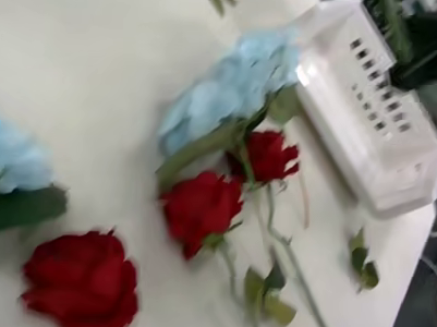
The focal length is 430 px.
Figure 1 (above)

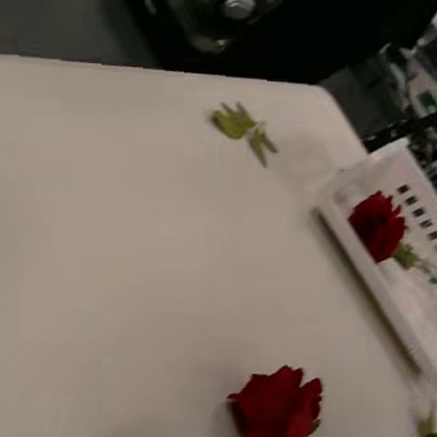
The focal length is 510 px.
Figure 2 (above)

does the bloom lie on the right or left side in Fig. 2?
right
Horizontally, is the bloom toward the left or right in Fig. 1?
left
